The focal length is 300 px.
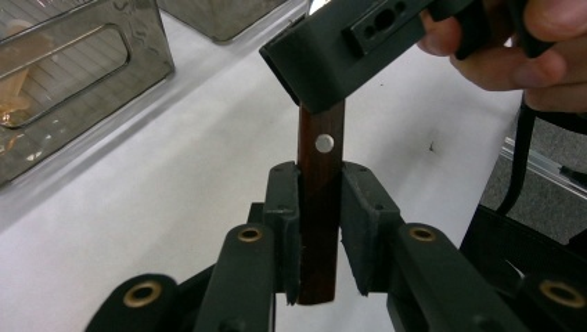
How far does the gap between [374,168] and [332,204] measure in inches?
5.27

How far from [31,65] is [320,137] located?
0.166 metres

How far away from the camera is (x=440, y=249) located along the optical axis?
0.061 meters

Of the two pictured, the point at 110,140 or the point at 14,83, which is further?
the point at 110,140

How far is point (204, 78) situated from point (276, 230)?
209 mm

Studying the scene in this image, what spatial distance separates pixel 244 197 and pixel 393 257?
0.448 feet

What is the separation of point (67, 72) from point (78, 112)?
0.029 meters

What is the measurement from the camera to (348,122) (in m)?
0.237

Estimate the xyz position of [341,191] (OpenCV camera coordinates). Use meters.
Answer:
(0.014, 0.008, 0.091)

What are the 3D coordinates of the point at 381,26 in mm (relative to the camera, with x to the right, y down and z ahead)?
(25, -40, 85)

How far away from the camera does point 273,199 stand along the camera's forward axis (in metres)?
0.077

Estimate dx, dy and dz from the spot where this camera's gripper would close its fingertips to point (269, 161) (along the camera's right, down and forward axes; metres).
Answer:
(-0.027, -0.011, 0.098)

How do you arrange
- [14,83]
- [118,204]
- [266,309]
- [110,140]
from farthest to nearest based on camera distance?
[110,140], [118,204], [14,83], [266,309]

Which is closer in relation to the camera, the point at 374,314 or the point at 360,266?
the point at 360,266

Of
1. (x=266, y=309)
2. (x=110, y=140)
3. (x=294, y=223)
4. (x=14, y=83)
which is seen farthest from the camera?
(x=110, y=140)

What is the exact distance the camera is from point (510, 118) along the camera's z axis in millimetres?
257

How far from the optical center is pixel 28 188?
0.185 m

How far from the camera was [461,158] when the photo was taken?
0.229 meters

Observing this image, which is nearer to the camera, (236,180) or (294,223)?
(294,223)

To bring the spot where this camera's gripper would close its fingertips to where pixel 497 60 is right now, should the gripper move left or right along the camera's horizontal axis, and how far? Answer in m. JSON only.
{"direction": "right", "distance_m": 0.076}

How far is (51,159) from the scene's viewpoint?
0.196 meters

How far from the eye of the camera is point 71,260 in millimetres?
166

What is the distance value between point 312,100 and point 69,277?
0.166m

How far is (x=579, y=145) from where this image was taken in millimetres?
1177

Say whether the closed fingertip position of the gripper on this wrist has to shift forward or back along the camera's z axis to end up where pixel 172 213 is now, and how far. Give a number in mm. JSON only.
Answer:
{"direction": "forward", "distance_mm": 72}

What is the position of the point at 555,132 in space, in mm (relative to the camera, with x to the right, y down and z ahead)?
(1061, -139, 1204)

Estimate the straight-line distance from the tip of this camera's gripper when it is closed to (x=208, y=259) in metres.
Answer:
0.096
